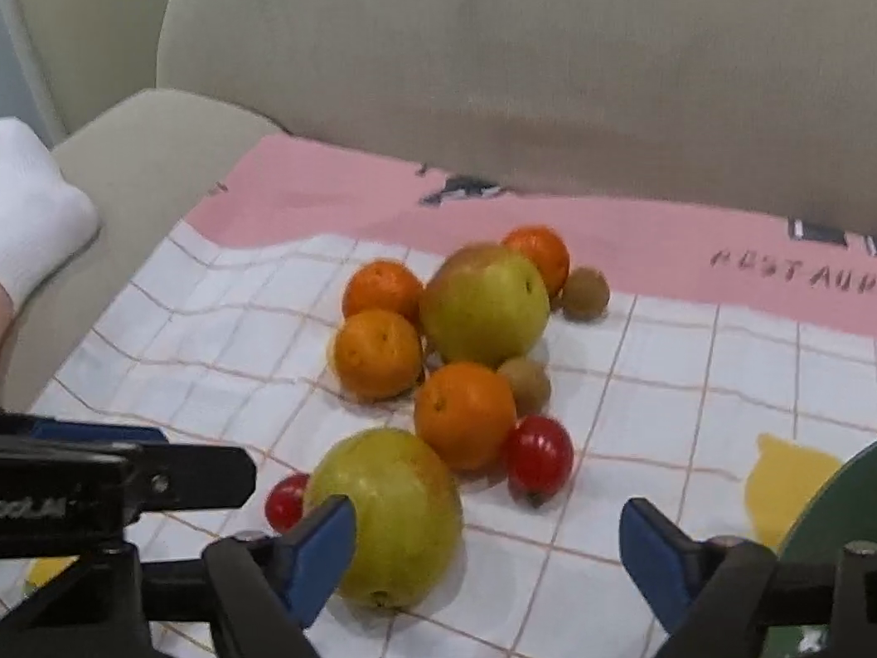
One of the tomatoes: how wide? Give it in inches. Tell me briefly.
That'd be about 1.2 inches.
The kiwis and the checked cloth: which of them is farther from the lens? Tell me briefly.
The kiwis lies farther out.
Say which is nearer to the lens: the oranges or the tomatoes. Tell me briefly.
The tomatoes.
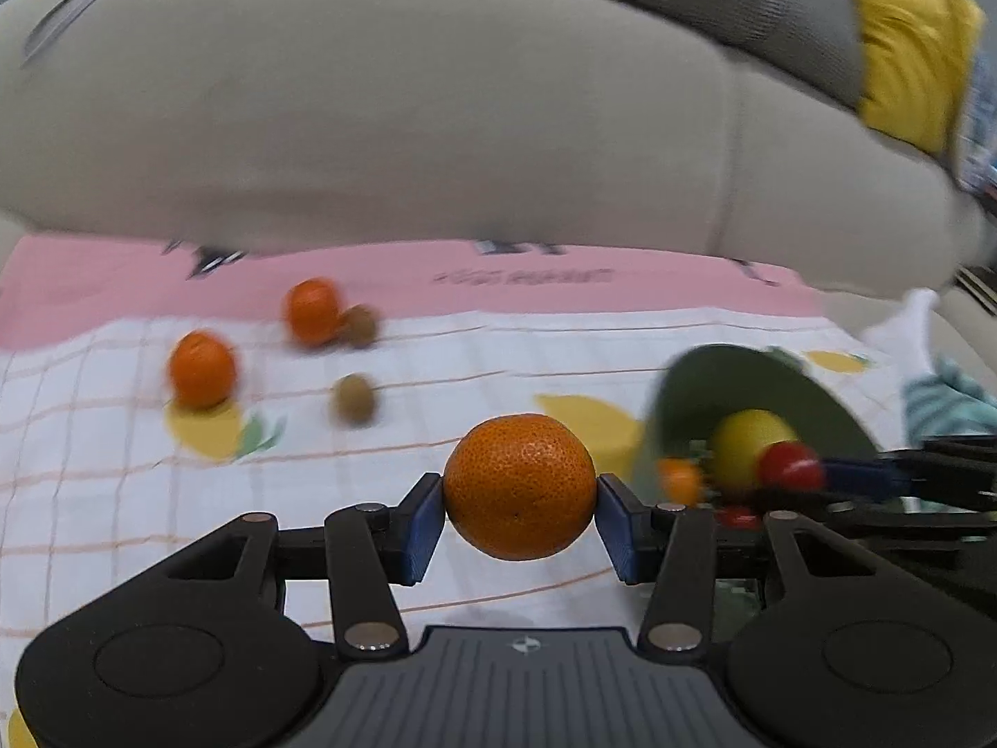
The orange tangerine: how wide? Give it in inches. Tell me briefly.
That'd be about 1.7 inches.
The orange tangerine and the checked cloth: which of them is farther from the lens? Tell me briefly.
The checked cloth lies farther out.
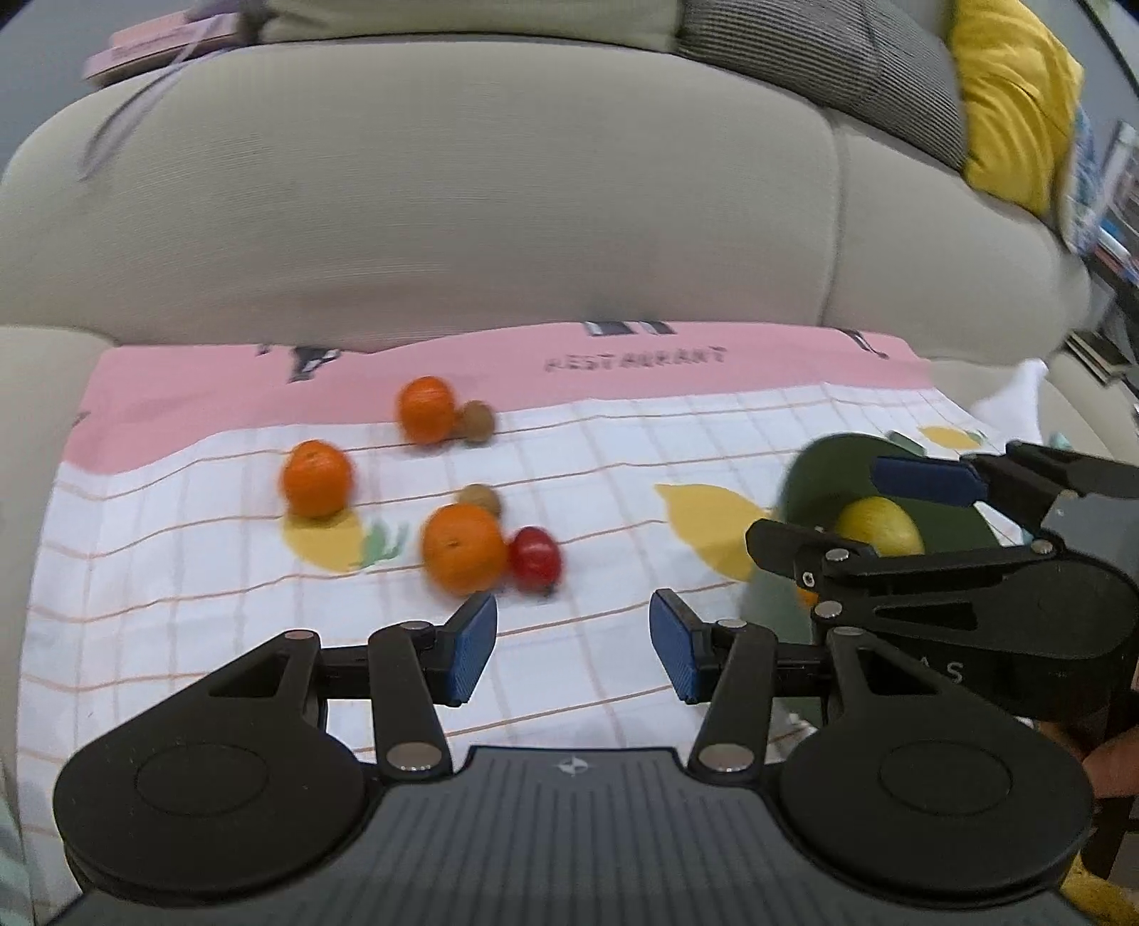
The red tomato: how wide? Give it in inches. Tell me briefly.
That'd be about 1.1 inches.
The checked cloth and the yellow lemon: which of them is farther from the lens? Tell me briefly.
The checked cloth lies farther out.
